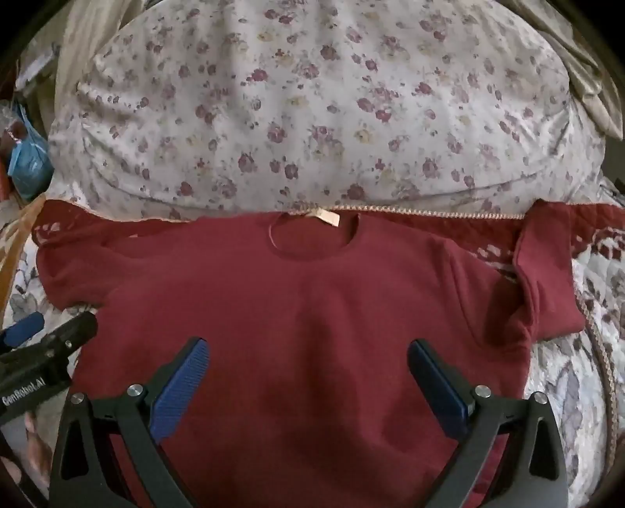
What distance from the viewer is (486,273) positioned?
0.195 metres

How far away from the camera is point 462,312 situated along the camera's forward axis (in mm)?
165

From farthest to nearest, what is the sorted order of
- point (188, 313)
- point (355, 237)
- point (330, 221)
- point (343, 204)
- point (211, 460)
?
point (343, 204) > point (330, 221) > point (355, 237) > point (188, 313) > point (211, 460)

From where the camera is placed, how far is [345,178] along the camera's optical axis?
1.016ft

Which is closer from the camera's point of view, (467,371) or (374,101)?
(467,371)

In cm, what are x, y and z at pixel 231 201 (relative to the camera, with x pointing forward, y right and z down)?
(33.9, -11.7, -10.1)

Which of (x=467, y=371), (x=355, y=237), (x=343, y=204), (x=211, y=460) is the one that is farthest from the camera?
(x=343, y=204)

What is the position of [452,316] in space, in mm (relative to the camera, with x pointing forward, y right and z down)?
(165, 115, 38)

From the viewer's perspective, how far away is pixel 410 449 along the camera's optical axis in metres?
0.098

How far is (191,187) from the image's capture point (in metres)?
0.333

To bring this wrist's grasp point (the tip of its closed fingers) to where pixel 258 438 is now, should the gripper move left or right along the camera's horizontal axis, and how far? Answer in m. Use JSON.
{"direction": "left", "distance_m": 0.030}

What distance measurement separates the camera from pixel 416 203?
12.25 inches

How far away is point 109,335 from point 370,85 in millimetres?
444

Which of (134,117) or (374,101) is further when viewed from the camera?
(134,117)

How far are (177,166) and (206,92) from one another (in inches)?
5.35

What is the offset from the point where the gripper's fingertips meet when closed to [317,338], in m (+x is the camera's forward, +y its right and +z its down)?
(0.031, 0.005, 0.011)

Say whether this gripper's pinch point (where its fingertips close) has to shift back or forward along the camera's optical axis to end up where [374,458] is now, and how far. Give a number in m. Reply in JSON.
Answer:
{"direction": "back", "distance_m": 0.034}

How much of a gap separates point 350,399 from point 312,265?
13.0cm

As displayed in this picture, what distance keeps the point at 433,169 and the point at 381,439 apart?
330mm

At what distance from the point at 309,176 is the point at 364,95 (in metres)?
0.153

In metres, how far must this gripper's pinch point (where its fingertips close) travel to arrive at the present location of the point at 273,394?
0.047

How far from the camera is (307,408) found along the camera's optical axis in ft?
0.405

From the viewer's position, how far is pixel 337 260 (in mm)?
230

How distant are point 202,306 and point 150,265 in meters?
0.095

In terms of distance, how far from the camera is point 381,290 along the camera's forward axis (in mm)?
195

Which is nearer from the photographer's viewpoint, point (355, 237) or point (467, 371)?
point (467, 371)

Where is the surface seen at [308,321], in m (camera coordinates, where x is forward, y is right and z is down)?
(0.175, 0.000, 0.038)
